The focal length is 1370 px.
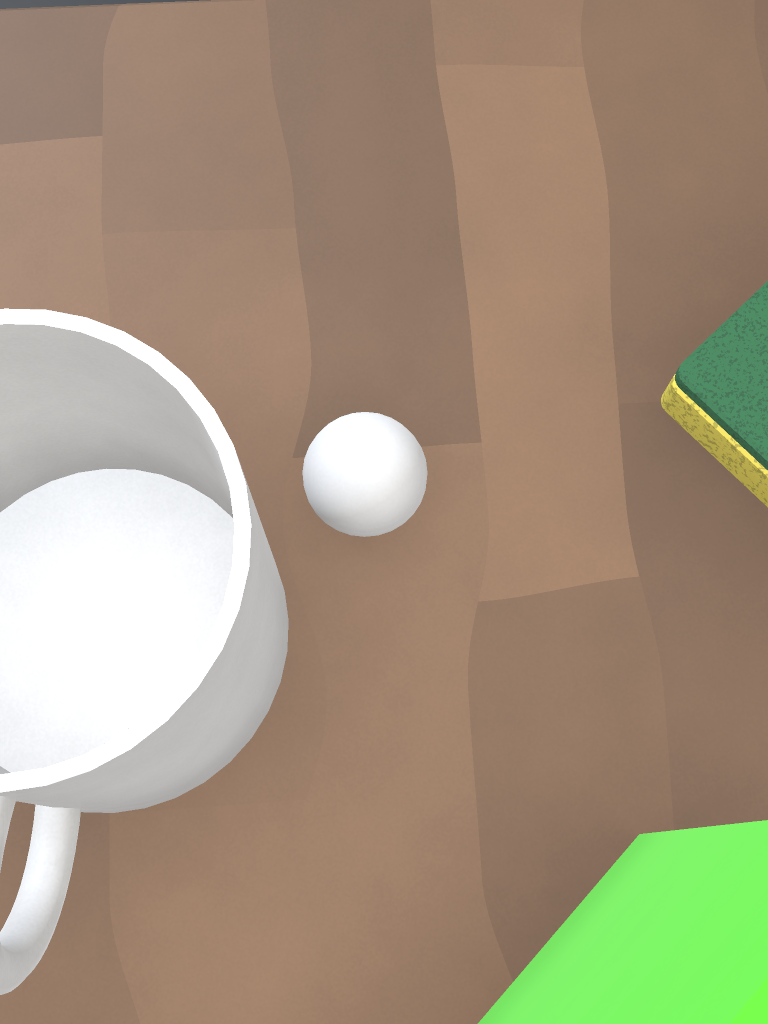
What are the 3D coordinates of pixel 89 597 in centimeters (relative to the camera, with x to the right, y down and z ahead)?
(-7.1, 2.1, 33.3)

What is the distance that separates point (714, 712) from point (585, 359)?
0.310 feet

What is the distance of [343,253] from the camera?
360mm

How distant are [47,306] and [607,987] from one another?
22.4 centimetres

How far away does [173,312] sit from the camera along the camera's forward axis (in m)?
0.355

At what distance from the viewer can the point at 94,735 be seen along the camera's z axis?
12.78 inches

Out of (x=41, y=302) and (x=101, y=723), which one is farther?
(x=41, y=302)

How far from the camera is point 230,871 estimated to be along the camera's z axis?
321mm

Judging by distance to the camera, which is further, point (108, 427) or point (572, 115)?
point (572, 115)

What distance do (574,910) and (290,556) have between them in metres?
0.108

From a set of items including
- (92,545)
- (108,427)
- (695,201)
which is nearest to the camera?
(108,427)

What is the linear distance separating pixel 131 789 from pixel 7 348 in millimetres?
91

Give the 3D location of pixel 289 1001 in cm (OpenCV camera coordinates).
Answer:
(-2.2, 11.2, 31.4)

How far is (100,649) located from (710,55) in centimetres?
22.7

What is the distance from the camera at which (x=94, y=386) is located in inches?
11.01

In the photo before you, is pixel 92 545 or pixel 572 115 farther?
pixel 572 115

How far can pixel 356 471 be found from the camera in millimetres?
314

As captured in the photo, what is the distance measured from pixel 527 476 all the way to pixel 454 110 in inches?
4.09

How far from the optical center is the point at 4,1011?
31.3 cm

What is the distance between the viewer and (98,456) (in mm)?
331

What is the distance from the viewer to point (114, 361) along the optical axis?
0.849 ft

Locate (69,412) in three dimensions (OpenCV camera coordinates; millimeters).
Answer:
(-68, -22, 298)

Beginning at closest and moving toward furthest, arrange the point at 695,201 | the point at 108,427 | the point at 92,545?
the point at 108,427, the point at 92,545, the point at 695,201
